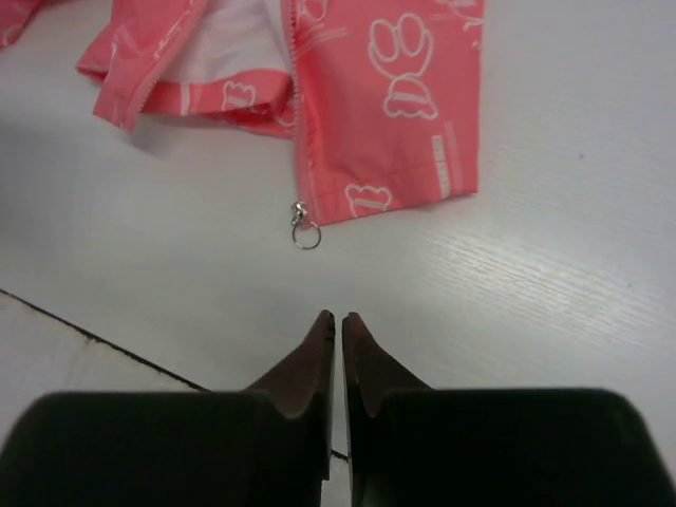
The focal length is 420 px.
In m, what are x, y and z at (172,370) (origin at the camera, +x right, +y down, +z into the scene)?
(-0.124, 0.083, 0.301)

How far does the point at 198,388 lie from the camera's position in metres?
0.296

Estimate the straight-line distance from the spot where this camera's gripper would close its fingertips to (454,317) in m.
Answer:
0.137

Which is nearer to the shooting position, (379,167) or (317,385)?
(317,385)

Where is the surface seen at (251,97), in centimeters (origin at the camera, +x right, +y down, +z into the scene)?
(-5.8, -10.0, 26.1)

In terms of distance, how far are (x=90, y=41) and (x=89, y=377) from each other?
0.903 ft

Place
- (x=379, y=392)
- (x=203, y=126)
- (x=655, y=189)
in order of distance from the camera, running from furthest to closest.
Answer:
(x=203, y=126)
(x=655, y=189)
(x=379, y=392)

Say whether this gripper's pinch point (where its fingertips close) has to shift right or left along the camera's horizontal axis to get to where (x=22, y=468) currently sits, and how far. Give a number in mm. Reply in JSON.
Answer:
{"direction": "left", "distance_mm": 22}

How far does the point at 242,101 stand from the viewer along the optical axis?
10.49 inches

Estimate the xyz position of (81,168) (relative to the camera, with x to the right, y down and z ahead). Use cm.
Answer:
(-21.3, -7.2, 33.6)

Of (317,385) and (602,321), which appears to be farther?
(602,321)

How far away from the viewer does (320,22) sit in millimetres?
245

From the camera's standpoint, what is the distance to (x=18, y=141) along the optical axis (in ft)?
1.151

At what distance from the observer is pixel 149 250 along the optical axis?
31.7 centimetres

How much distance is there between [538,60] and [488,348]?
0.600ft

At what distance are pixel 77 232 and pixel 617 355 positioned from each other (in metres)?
0.392

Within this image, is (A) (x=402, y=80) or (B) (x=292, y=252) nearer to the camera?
(A) (x=402, y=80)

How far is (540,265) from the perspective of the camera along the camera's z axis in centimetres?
25.1

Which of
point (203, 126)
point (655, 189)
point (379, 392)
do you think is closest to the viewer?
point (379, 392)

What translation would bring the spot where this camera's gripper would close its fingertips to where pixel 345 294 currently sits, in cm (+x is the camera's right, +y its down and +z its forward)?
(0.4, 0.2, 13.4)

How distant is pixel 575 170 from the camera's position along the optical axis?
0.818 feet

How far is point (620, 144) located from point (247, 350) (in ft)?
0.891

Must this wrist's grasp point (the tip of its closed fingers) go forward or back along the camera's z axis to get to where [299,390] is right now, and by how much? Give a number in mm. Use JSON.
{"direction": "back", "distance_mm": 70}

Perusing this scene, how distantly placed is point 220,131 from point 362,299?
0.166 meters

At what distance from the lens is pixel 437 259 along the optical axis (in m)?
0.269

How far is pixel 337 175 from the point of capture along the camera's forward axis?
281mm
